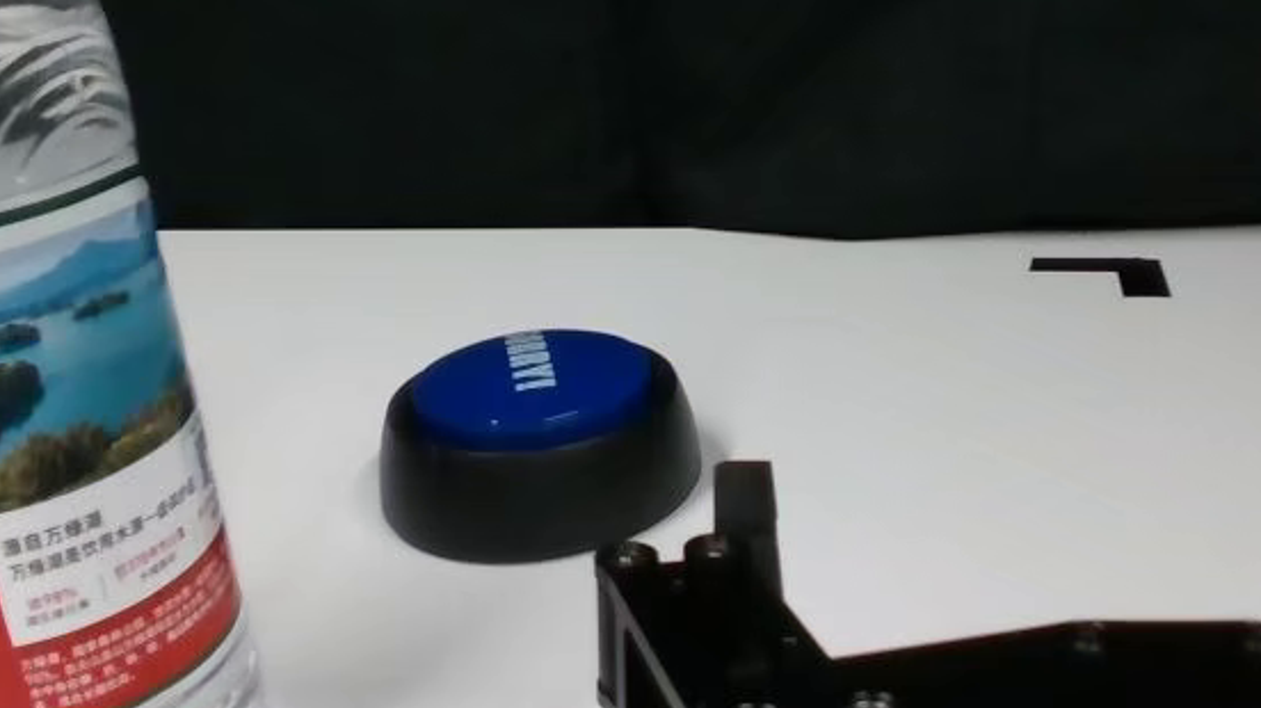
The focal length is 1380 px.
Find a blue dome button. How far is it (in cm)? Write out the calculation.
Location: (528, 391)
Endpoints: (415, 404), (649, 378)
Size in the image = √((649 − 415)² + (404 − 378)²) = 235 px
True size ≈ 6.2 cm
Distance = focal length × true size / size in the image = 1380 × 6.2 / 235 = 36.4 cm
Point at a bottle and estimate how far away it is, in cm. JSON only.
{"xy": [106, 661], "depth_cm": 23.7}
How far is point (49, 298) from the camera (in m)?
0.22
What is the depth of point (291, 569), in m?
0.35
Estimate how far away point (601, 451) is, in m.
0.35
